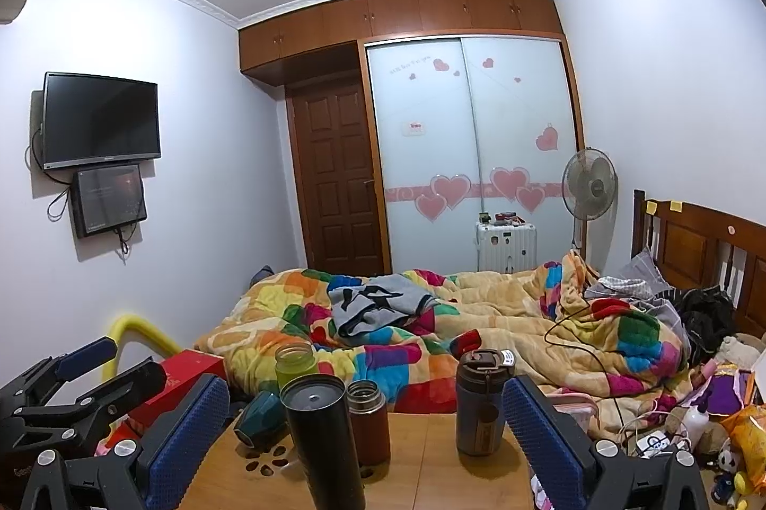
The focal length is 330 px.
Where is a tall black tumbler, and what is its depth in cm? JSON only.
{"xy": [325, 449], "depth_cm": 28.4}
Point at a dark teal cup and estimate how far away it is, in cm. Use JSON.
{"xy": [259, 420], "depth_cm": 48.5}
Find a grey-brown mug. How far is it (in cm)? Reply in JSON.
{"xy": [482, 402], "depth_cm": 39.2}
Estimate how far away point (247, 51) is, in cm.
204.8
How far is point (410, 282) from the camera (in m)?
1.190
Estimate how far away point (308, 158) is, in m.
2.884
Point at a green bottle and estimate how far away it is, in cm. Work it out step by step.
Location: (295, 362)
Opposite edges: (275, 371), (316, 360)
Apparent size = √((316 − 275)² + (371 − 360)²) = 42 px
Actual size ≈ 5.9 cm
Distance = focal length × actual size ÷ apparent size = 330 × 5.9 ÷ 42 = 46.4 cm
